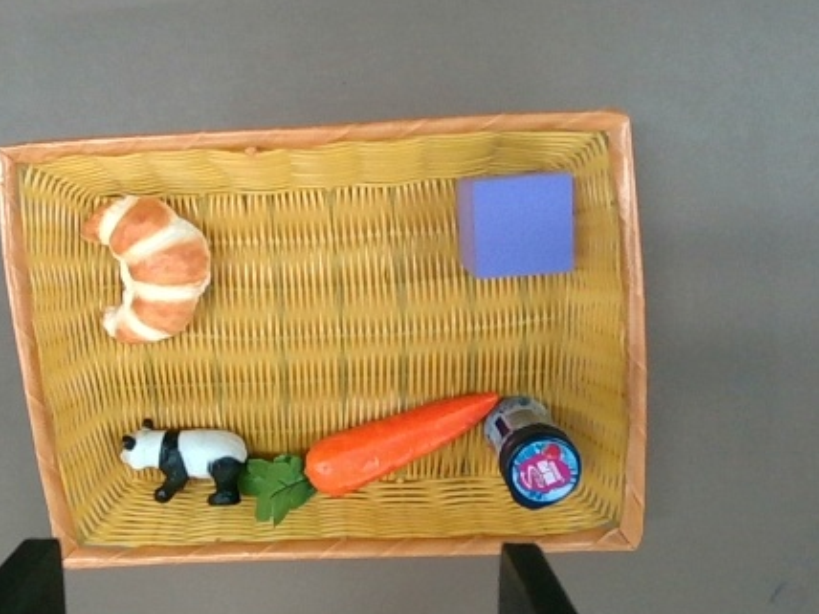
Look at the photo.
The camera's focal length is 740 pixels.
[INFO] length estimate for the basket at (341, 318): 398 millimetres
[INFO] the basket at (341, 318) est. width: 279 millimetres
